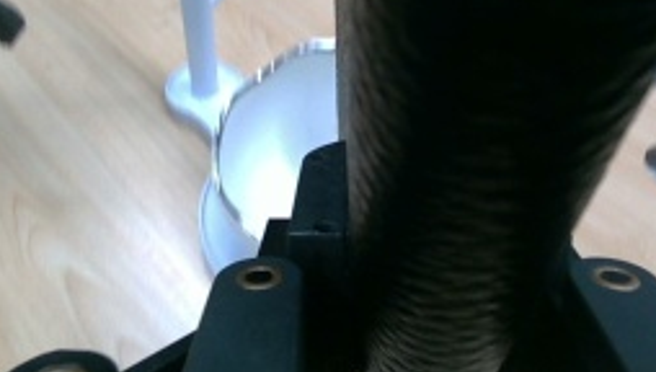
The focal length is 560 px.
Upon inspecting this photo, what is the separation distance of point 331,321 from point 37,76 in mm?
431

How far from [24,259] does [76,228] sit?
32 mm

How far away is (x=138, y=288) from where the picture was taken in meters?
0.329

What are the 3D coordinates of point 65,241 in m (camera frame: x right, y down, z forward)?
(-0.156, 0.033, 0.346)

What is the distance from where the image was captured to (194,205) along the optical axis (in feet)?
1.206

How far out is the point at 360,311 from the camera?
0.075 metres

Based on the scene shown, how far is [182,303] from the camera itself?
1.065 ft

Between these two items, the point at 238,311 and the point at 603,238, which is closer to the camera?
the point at 238,311

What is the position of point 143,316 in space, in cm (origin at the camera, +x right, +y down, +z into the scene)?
(-10.1, 7.1, 31.8)

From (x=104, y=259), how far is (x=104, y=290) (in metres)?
0.020

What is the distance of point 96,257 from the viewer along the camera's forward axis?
34.0cm

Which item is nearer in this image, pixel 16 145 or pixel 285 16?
pixel 16 145

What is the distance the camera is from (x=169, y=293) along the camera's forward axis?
328mm

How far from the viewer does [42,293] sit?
0.324 metres

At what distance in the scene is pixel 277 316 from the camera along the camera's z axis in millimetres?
66

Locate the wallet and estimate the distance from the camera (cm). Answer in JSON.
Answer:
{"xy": [497, 37], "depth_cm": 3.5}

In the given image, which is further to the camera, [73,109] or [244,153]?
[73,109]

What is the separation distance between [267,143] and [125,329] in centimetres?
12.9
